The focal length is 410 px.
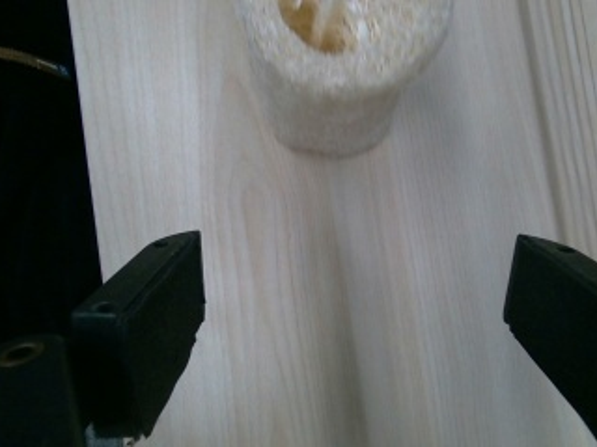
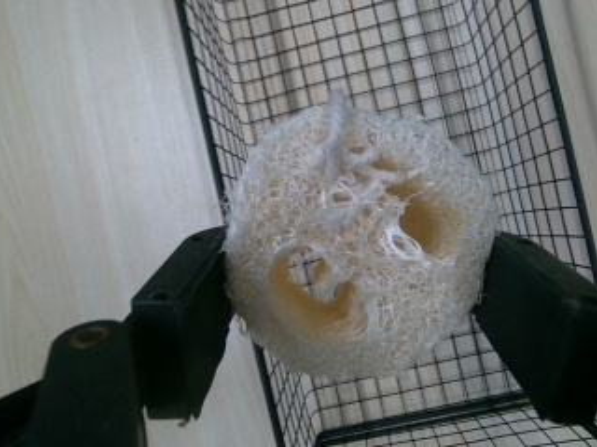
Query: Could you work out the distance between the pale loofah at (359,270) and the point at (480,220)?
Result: Around 2.6 centimetres, point to point.
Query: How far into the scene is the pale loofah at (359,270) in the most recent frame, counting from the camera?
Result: Looks like 7.4 centimetres.
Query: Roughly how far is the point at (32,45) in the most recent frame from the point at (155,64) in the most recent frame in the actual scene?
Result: ~8.4 centimetres
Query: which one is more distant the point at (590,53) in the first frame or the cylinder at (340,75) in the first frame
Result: The point at (590,53) in the first frame lies farther out.
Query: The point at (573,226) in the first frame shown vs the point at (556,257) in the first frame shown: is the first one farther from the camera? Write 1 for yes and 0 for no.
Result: 1
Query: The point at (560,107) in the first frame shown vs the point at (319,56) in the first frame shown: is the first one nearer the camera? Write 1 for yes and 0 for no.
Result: 0
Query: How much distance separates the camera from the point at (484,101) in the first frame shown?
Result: Roughly 18.2 centimetres from the viewpoint.
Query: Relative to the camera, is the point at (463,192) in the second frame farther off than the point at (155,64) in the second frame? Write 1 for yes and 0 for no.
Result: 0
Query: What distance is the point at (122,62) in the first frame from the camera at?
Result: It's roughly 18.8 centimetres from the lens.
